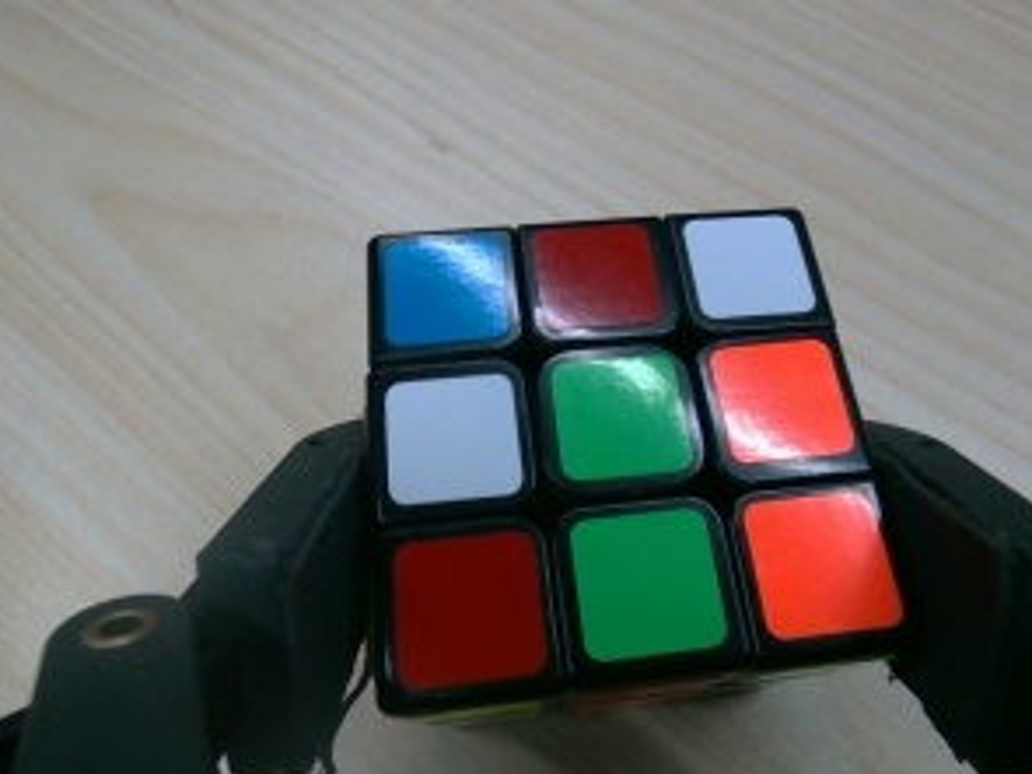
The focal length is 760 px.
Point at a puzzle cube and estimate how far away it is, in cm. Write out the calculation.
Location: (620, 457)
Endpoints: (371, 481), (863, 447)
Span in the image = √((863 - 371)² + (481 - 447)²) = 493 px
Actual span ≈ 5.1 cm
Distance = focal length × actual span / span in the image = 760 × 5.1 / 493 = 7.9 cm
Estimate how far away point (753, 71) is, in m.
0.187
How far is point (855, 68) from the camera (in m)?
0.189
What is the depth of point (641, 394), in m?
0.080
